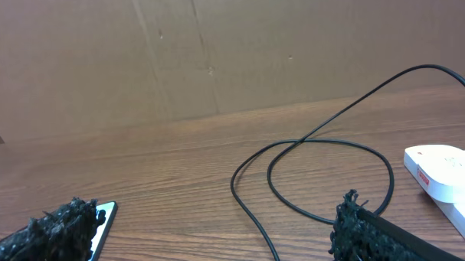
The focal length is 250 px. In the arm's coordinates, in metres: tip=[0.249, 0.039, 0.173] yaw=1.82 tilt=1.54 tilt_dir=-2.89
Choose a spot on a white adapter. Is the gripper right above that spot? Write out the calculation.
White adapter: at (433, 161)
Going straight down, the gripper lands: below the image
Offset right in the image ≈ 0.208 m
Offset up in the image ≈ 0.151 m
Image right, in the arm's axes = (cos(yaw), sin(yaw)) = (cos(1.82), sin(1.82)) = (-0.247, 0.969)
Image up, in the arm's axes = (-sin(yaw), cos(yaw)) = (-0.969, -0.247)
Move = offset right · image right + offset up · image up = 0.208 · (-0.247, 0.969) + 0.151 · (-0.969, -0.247) = (-0.198, 0.164) m
Target = tip + move = (0.249, 0.039) + (-0.198, 0.164) = (0.051, 0.203) m
Distance to move = √((-0.198)² + 0.164²) = 0.257 m
Lined up (within 0.02 m)? 0.257 ≥ 0.02, so no
